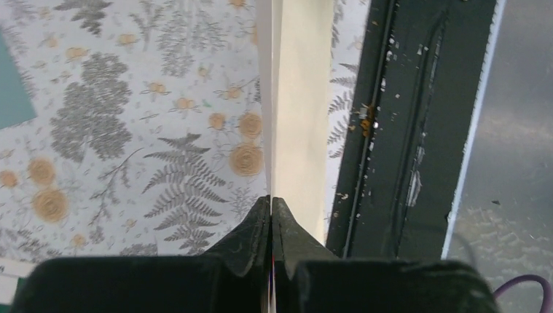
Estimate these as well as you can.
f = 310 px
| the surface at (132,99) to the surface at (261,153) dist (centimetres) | 16.1 |
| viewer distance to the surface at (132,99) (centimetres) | 35.9 |
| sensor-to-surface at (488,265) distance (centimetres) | 40.7 |
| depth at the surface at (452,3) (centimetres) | 36.9 |
